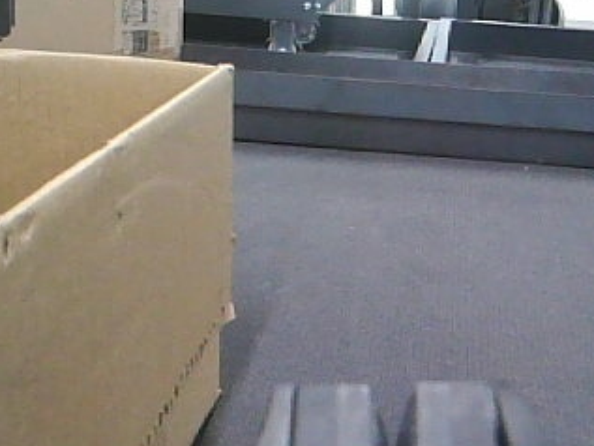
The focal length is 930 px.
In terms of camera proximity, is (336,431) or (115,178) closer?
(336,431)

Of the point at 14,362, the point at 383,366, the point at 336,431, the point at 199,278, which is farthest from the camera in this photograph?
the point at 383,366

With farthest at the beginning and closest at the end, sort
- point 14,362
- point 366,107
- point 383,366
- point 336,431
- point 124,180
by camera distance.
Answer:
point 366,107 → point 383,366 → point 124,180 → point 14,362 → point 336,431

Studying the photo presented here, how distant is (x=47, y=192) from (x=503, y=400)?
217 millimetres

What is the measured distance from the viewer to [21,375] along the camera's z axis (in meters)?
0.288

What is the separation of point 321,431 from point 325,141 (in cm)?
89.4

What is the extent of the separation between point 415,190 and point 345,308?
243 millimetres

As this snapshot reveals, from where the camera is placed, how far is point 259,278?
71.4 cm

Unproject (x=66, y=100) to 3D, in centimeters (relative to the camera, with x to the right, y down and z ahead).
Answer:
(-12.3, -6.6, 51.2)

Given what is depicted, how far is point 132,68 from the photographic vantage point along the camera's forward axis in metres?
0.497

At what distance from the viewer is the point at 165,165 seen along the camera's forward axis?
39.7 centimetres

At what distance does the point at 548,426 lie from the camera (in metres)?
0.534

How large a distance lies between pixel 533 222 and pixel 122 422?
52.3 centimetres

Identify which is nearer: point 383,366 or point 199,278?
point 199,278

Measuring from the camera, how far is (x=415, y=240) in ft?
2.552

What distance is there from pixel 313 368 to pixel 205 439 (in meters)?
0.097

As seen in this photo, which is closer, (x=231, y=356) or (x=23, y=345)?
(x=23, y=345)

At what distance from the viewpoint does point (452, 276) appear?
717mm

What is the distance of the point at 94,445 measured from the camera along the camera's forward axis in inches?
13.98

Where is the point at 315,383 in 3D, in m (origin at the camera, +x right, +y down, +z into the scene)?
(0.012, 0.099, 0.578)

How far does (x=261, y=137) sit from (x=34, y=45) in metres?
0.273

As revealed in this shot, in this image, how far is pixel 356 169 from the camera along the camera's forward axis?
36.50 inches

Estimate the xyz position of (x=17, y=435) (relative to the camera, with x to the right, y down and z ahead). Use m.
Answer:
(-0.083, 0.064, 0.292)
